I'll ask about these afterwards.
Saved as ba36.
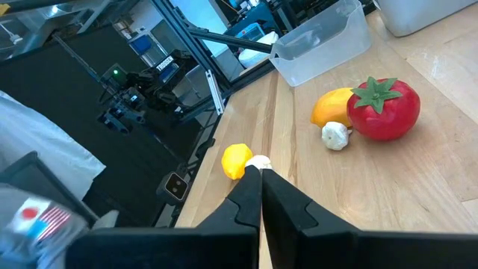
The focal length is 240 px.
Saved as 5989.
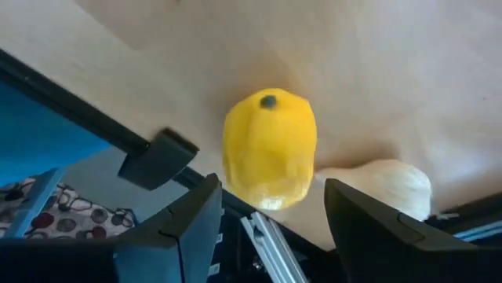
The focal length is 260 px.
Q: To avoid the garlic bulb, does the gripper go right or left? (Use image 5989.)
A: left
